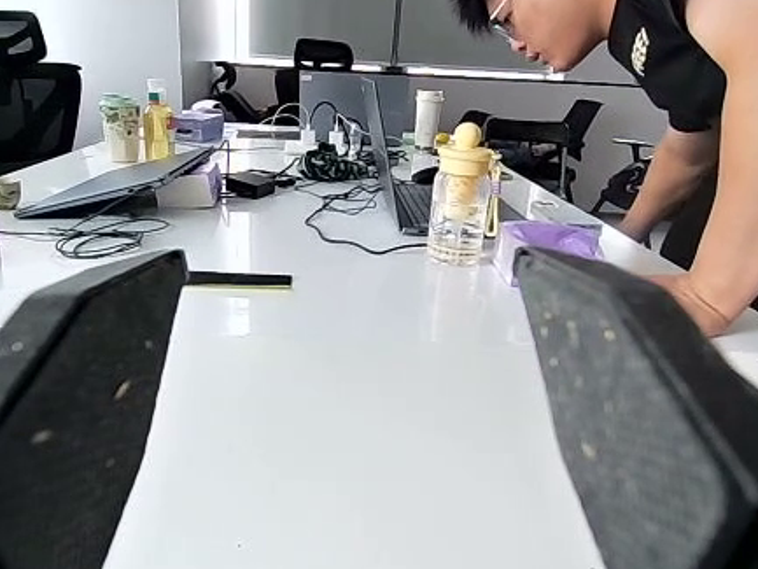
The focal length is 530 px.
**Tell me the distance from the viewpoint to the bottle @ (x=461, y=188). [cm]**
approx. 69.5 centimeters

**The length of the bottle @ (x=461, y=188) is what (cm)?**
approx. 18.5 centimeters

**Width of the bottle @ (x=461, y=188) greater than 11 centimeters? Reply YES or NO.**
NO

